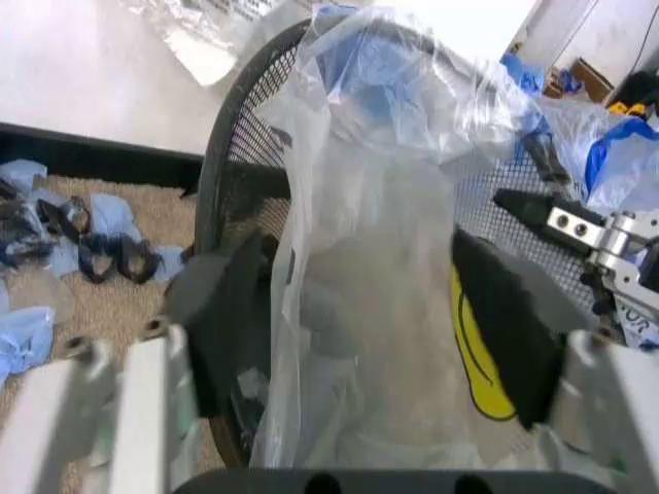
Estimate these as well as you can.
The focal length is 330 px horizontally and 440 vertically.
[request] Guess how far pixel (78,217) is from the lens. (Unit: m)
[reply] 0.417 metres.
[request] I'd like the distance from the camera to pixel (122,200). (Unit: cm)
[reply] 44.8 centimetres.
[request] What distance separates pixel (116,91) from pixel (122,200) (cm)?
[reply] 10.5 centimetres.
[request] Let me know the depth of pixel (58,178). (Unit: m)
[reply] 0.436 metres.
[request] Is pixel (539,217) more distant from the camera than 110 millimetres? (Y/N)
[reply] Y.
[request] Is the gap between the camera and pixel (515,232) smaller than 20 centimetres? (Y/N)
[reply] N.
